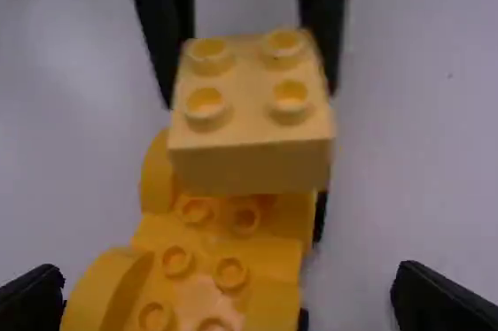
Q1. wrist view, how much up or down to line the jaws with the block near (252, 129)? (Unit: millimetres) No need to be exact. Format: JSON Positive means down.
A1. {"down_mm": -48}

